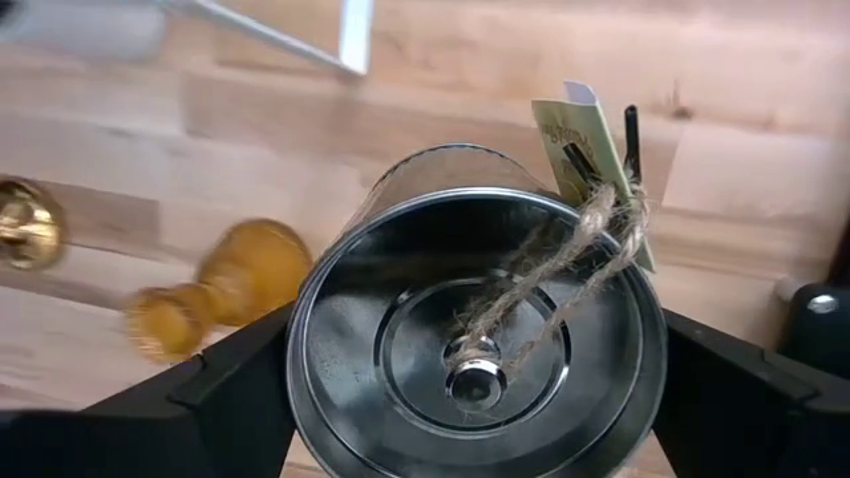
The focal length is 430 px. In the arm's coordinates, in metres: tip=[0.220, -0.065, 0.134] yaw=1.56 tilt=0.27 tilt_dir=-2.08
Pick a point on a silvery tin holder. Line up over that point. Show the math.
Silvery tin holder: at (415, 412)
Spot straight below the gripper: (475, 314)
Gap right in the image ≈ -0.009 m
Gap up in the image ≈ -0.014 m
Image right, in the arm's axes = (cos(yaw), sin(yaw)) = (cos(1.56), sin(1.56)) = (0.011, 1.000)
Image up, in the arm's axes = (-sin(yaw), cos(yaw)) = (-1.000, 0.011)
Move = gap right × image right + gap up × image up = -0.009 × (0.011, 1.000) + (-0.014) × (-1.000, 0.011) = (0.014, -0.009) m
Target = tip + move = (0.220, -0.065) + (0.014, -0.009) = (0.234, -0.074) m
Distance to move = √(0.014² + (-0.009)²) = 0.017 m
Lined up already (within 0.02 m)? 0.017 < 0.02, so yes
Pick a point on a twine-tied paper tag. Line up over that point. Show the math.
Twine-tied paper tag: at (586, 133)
Spot straight below the gripper: (475, 314)
Gap right in the image ≈ 0.023 m
Gap up in the image ≈ 0.044 m
Image right, in the arm's axes = (cos(yaw), sin(yaw)) = (cos(1.56), sin(1.56)) = (0.011, 1.000)
Image up, in the arm's axes = (-sin(yaw), cos(yaw)) = (-1.000, 0.011)
Move = gap right × image right + gap up × image up = 0.023 × (0.011, 1.000) + 0.044 × (-1.000, 0.011) = (-0.044, 0.023) m
Target = tip + move = (0.220, -0.065) + (-0.044, 0.023) = (0.176, -0.042) m
Distance to move = √((-0.044)² + 0.023²) = 0.050 m
Lined up already (within 0.02 m)? 0.050 ≥ 0.02, so no
